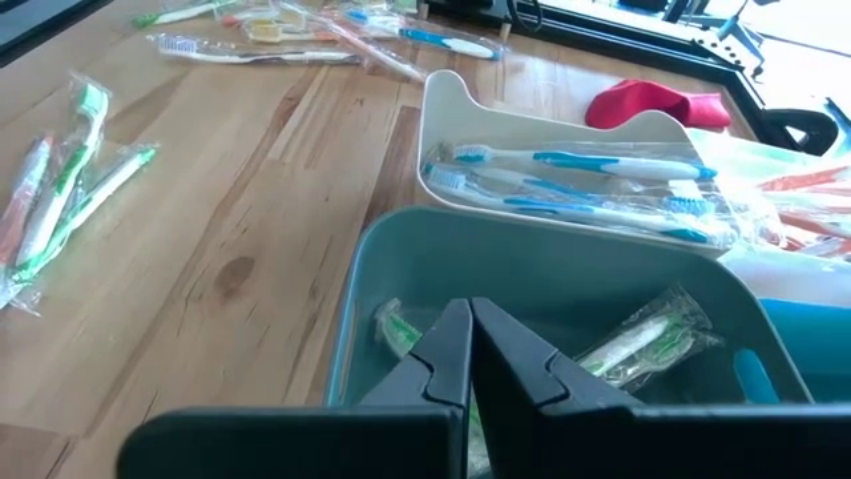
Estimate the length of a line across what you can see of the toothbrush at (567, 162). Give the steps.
Real size ≈ 17.8 cm
Endpoints: (454, 153), (716, 175)
Size in pixels = √((716 - 454)² + (175 - 153)²) = 263 px
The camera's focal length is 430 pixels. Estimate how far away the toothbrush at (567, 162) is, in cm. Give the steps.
Depth = focal length · real size / size in pixels = 430 · 17.8 / 263 = 29.1 cm
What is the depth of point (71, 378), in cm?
20.9
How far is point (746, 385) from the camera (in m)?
0.21
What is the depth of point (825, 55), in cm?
283.7
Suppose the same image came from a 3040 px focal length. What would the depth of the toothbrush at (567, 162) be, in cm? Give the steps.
Depth = focal length · real size / size in pixels = 3040 · 17.8 / 263 = 205.7 cm
